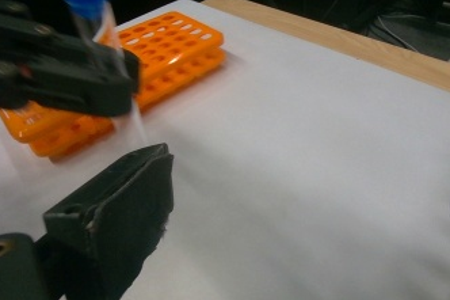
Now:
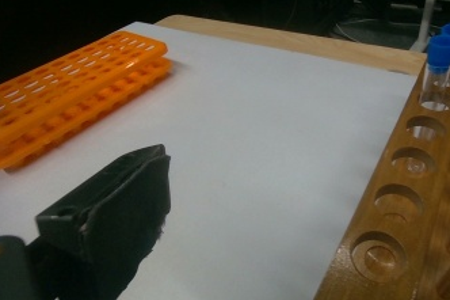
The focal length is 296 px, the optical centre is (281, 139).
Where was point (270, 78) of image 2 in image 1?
[333, 88]
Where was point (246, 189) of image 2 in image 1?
[309, 225]
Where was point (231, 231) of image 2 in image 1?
[293, 277]
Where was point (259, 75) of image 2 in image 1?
[321, 83]
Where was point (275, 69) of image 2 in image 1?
[339, 78]
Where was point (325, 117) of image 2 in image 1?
[399, 148]
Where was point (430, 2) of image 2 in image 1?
out of view
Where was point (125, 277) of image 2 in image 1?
on the gripper
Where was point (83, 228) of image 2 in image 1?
on the gripper
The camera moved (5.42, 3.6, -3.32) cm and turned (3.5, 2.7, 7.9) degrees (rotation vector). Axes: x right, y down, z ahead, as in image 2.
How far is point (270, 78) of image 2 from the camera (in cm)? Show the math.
Match in image 1: (333, 88)
Lens distortion: small
Without the rotation = (333, 88) rotated by (-3.5, -2.7, -7.9) degrees = (312, 101)
Shift in x = 312 − 270 = 42 px
Pixels from centre = 312 − 281 = 31 px
Depth = (focal length × move right − pixels from centre × move ahead) / shift = (296 × 5.42 − 31 × (-3.32)) / 42 = (1604.32 − (-102.92)) / 42 = 1707.24 / 42 = 40.6 cm
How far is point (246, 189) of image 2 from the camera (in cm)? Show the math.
Match in image 1: (309, 225)
Lens distortion: small
Without the rotation = (309, 225) rotated by (-3.5, -2.7, -7.9) degrees = (308, 241)
Shift in x = 308 − 246 = 62 px
Pixels from centre = 308 − 281 = 27 px
Depth = (focal length × move right − pixels from centre × move ahead) / shift = (296 × 5.42 − 27 × (-3.32)) / 62 = (1604.32 − (-89.64)) / 62 = 1693.96 / 62 = 27.3 cm
